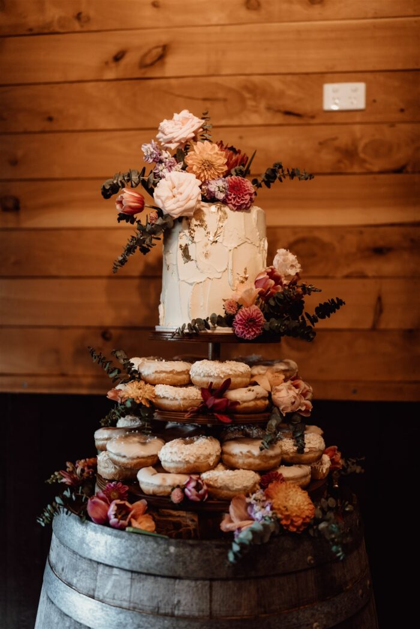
Is distance camera to the white frosted cake near (209,260) smaller than 10 feet? Return a boolean.
Answer:
true
Estimate depth: pixel (11,442). Roughly is fine. Don't use digits.
Answer:
seven feet
Which of the wall switch plate near (344,96) or the donut with white icing near (190,454) is the shorter distance from the camera?
Answer:
the donut with white icing
Give the depth of the pink flower cluster near (119,508) relative to the camera. Roughly is fine. Don't use digits.
Answer:
five feet
Measure how far the floral arrangement on cake near (185,179) and the pink flower cluster near (119,508) are from each other. Roughly is fine. Don't use digits.
Answer:
two feet
Say which is nearer to the lens: the wooden tray near (209,418) or pixel (324,205).
Answer:
the wooden tray near (209,418)
Say the depth of the floral arrangement on cake near (185,179). Roughly is fine. Don't use digits.
Answer:
five feet
